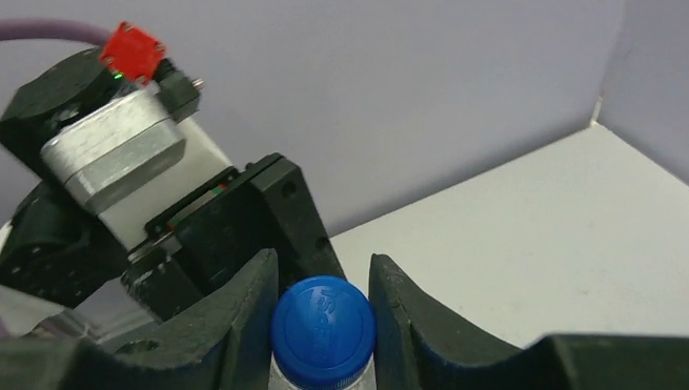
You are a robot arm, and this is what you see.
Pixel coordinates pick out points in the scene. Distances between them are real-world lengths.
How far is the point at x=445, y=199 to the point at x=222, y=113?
447 mm.

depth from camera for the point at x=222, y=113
592 mm.

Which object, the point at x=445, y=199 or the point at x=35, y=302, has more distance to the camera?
The point at x=445, y=199.

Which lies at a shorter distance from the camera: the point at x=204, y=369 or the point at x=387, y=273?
The point at x=204, y=369.

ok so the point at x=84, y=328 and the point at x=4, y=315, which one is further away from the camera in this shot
The point at x=84, y=328.

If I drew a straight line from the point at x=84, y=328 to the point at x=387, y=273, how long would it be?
782 mm.

